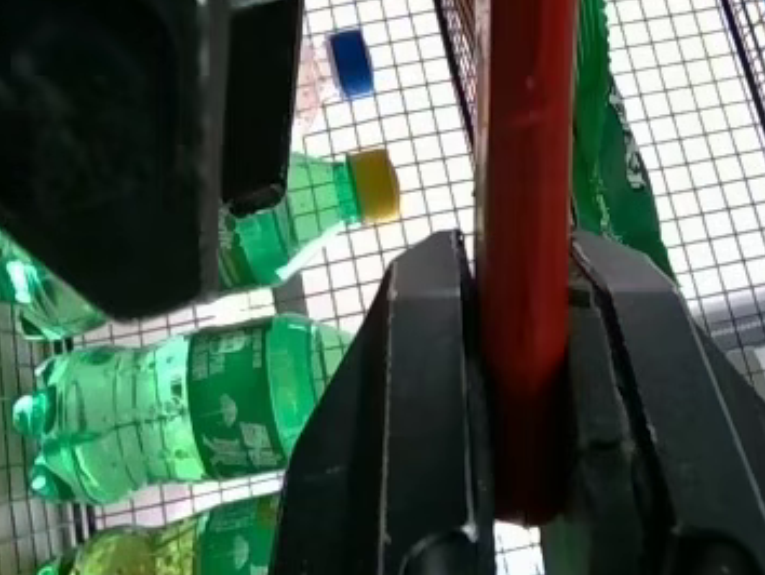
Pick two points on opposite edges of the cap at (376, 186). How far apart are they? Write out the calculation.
Real size ≈ 2.8 cm
Opposite edges: (367, 152), (385, 219)
Size in the image = sqrt((385 - 367)^2 + (219 - 152)^2) = 69 px
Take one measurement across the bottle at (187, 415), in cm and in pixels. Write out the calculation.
Real size ≈ 5.5 cm
Opposite edges: (174, 337), (198, 480)
Size in the image = sqrt((198 - 174)^2 + (480 - 337)^2) = 145 px
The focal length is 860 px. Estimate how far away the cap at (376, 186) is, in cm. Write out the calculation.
Distance = focal length * real size / size in the image = 860 * 2.8 / 69 = 34.9 cm
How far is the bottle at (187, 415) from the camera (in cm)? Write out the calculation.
Distance = focal length * real size / size in the image = 860 * 5.5 / 145 = 32.6 cm
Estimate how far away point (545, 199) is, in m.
0.066
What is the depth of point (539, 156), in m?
0.065
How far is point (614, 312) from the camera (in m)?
0.075
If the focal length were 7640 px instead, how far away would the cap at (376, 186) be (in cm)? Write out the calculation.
Distance = focal length * real size / size in the image = 7640 * 2.8 / 69 = 310.0 cm
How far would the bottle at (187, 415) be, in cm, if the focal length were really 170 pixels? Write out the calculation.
Distance = focal length * real size / size in the image = 170 * 5.5 / 145 = 6.4 cm
